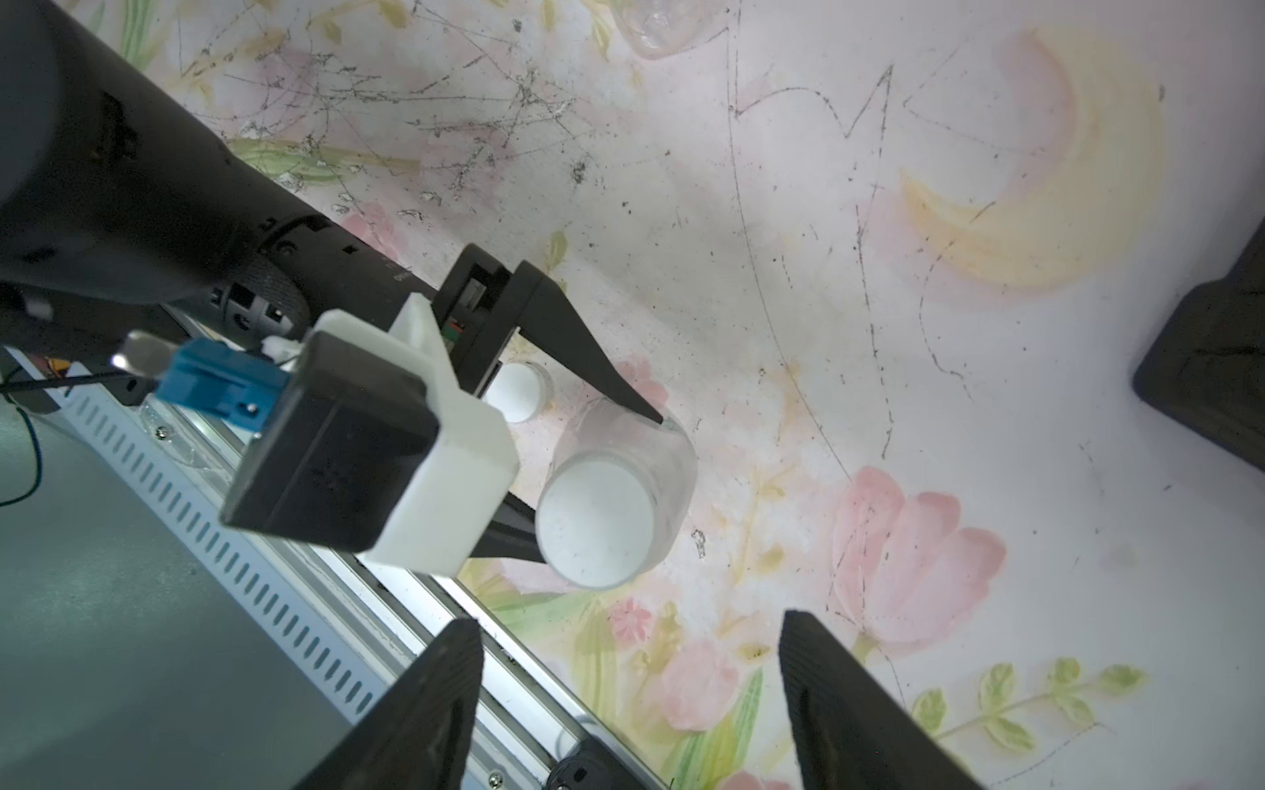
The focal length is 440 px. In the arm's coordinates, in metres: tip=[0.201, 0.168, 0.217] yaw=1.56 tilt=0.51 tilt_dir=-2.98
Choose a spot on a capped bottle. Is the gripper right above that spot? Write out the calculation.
Capped bottle: at (617, 499)
Going straight down, the gripper lands at: (640, 568)
Error right in the image ≈ -0.007 m
Error up in the image ≈ 0.020 m
Image right, in the arm's axes = (cos(yaw), sin(yaw)) = (cos(1.56), sin(1.56)) = (0.011, 1.000)
Image up, in the arm's axes = (-sin(yaw), cos(yaw)) = (-1.000, 0.011)
Move = error right * image right + error up * image up = -0.007 * (0.011, 1.000) + 0.020 * (-1.000, 0.011) = (-0.020, -0.007) m
Target = tip + move = (0.201, 0.168) + (-0.020, -0.007) = (0.181, 0.161) m
Distance to move = sqrt((-0.020)^2 + (-0.007)^2) = 0.021 m
Lined up (within 0.02 m)? 0.021 >= 0.02, so no
